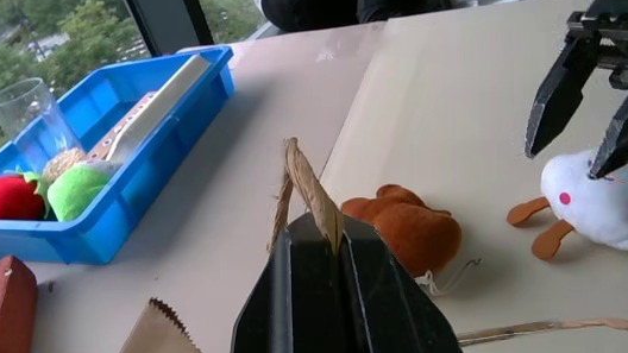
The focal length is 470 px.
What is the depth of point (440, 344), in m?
0.063
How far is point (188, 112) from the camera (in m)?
0.526
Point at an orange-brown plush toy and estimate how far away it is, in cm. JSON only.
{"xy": [424, 238], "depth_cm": 28.8}
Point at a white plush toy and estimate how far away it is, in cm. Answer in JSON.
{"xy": [616, 209], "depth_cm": 26.5}
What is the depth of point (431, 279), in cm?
29.3
